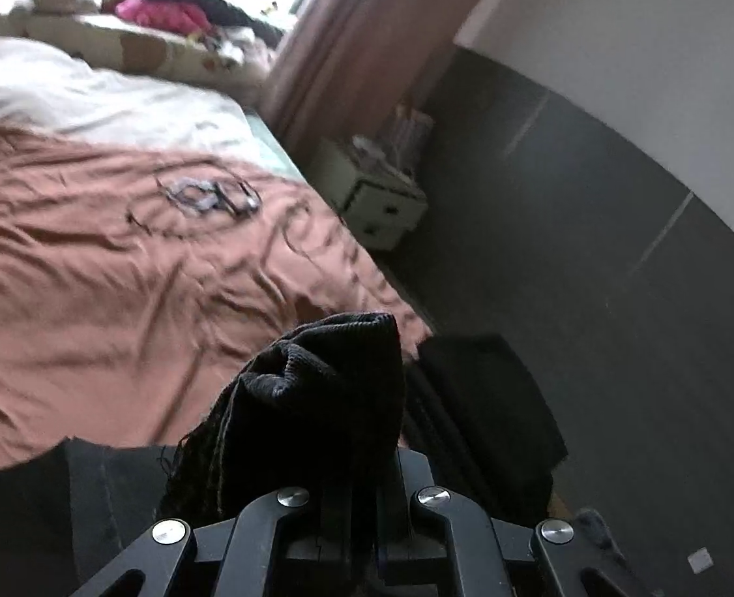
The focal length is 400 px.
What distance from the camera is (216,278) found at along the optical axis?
1.914ft

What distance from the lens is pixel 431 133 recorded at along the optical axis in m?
1.745

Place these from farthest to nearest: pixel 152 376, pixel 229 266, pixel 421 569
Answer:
pixel 229 266
pixel 152 376
pixel 421 569

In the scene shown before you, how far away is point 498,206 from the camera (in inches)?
60.13

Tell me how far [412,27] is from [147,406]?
1.664 m

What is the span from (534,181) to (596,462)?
1.098m

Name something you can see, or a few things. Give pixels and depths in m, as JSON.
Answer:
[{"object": "white nightstand", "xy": [382, 199], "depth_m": 1.593}]

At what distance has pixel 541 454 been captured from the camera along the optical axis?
537 millimetres

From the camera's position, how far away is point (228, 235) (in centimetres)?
68.1

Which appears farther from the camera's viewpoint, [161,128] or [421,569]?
[161,128]

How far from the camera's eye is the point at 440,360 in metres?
0.573

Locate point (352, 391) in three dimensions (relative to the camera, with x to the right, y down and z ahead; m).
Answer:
(-0.003, 0.022, 0.094)

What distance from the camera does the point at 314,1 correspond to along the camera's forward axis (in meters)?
1.161

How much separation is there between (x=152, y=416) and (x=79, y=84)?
3.230 feet

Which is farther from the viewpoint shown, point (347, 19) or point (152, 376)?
point (347, 19)

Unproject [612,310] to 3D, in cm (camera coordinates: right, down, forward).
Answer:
(85.8, 3.7, 120.5)

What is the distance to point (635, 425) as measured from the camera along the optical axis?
1.116 metres

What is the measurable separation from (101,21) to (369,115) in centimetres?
120.8
